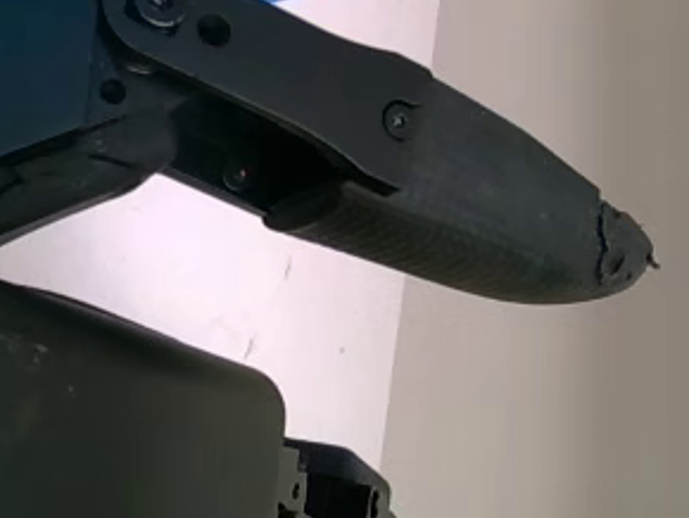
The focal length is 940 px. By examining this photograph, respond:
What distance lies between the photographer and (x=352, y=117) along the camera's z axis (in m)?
0.085

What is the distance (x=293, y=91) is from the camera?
82mm

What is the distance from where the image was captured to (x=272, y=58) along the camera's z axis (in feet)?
0.266

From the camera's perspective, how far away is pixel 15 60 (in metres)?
0.070

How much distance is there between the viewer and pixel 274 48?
8.1 cm

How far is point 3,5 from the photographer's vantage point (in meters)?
0.070
